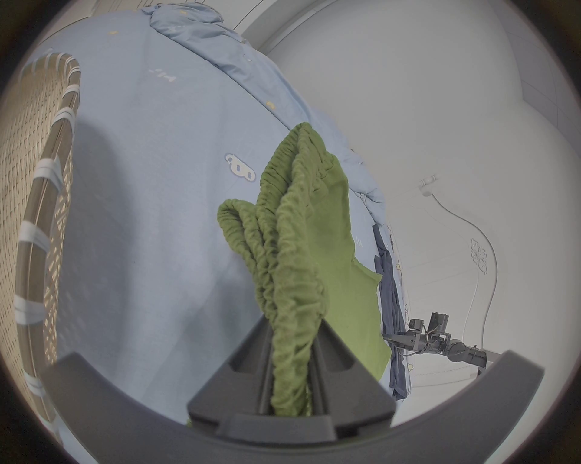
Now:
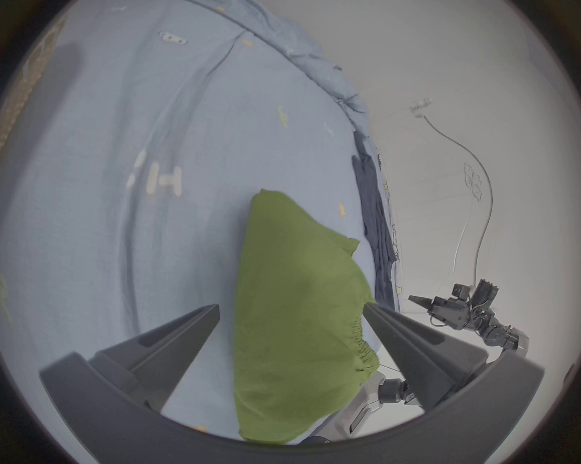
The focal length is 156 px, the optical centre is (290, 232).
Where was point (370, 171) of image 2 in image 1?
[388, 266]
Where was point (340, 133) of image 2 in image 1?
[365, 237]
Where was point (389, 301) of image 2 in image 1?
[402, 384]
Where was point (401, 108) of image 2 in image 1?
[411, 186]
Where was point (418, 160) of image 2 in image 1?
[428, 240]
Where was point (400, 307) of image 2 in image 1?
[411, 384]
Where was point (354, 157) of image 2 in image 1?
[375, 257]
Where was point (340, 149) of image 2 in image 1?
[366, 258]
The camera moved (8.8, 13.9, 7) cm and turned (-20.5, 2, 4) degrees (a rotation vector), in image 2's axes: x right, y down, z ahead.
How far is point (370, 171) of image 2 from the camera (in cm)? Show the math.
Match in image 1: (388, 266)
Lens distortion: too large to triangulate
Depth ≈ 56.0 cm
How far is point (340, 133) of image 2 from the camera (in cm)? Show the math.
Match in image 1: (365, 237)
Lens distortion: too large to triangulate
Depth ≈ 46.2 cm
